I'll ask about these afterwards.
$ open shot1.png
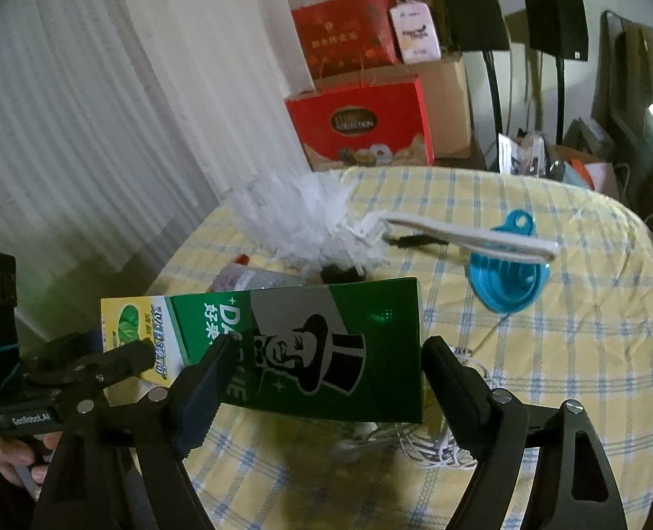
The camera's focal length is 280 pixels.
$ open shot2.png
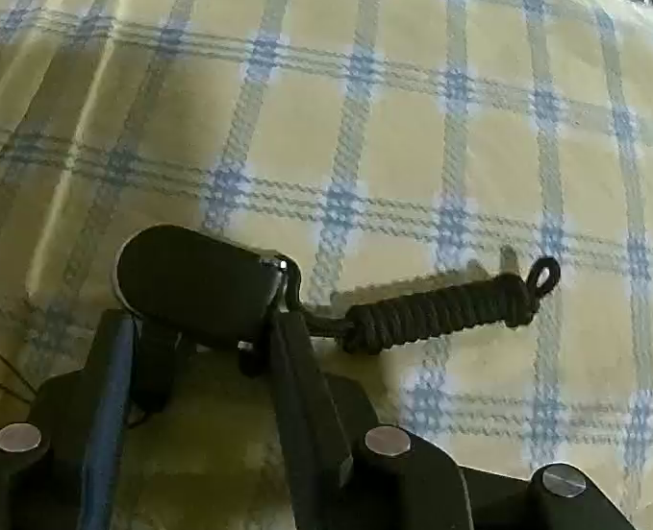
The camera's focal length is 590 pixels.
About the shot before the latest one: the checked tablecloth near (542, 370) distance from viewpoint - 5.3 inches
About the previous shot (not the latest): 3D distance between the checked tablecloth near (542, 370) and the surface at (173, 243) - 24.9 inches
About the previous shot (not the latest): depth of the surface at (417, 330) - 3.5 inches
